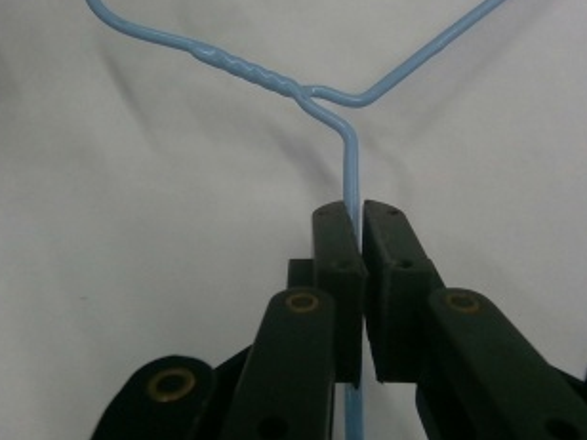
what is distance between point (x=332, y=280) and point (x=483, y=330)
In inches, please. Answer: 1.0 inches.
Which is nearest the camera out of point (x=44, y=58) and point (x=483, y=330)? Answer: Point (x=483, y=330).
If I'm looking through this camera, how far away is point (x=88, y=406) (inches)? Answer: 5.0 inches.
